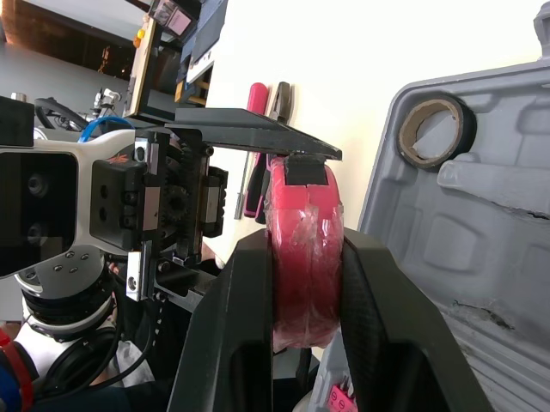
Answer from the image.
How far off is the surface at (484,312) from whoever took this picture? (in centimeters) Maybe 15.2 cm.
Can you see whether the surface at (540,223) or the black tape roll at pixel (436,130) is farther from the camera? My answer is the black tape roll at pixel (436,130).
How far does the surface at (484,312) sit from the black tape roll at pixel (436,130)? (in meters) ~0.101 m
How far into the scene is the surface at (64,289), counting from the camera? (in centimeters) 24.2 cm, roughly.
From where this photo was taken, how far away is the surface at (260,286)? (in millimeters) Approximately 65 mm.
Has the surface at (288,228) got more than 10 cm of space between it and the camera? nope
